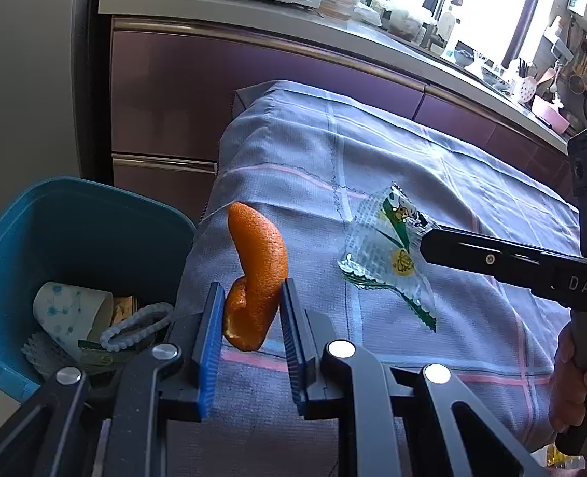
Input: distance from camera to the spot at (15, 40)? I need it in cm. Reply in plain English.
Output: The camera sees the spot at (15, 40) at a depth of 30.2 cm.
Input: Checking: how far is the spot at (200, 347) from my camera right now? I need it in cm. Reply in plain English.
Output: Along the camera's viewing axis, the spot at (200, 347) is 8.3 cm out.
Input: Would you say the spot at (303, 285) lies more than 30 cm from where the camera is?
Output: No.
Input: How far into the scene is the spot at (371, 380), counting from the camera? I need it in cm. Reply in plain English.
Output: The depth of the spot at (371, 380) is 7.3 cm.
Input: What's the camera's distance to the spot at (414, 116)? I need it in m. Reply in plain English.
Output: In camera coordinates, the spot at (414, 116) has a depth of 0.731 m.
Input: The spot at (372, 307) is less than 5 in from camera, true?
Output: No.
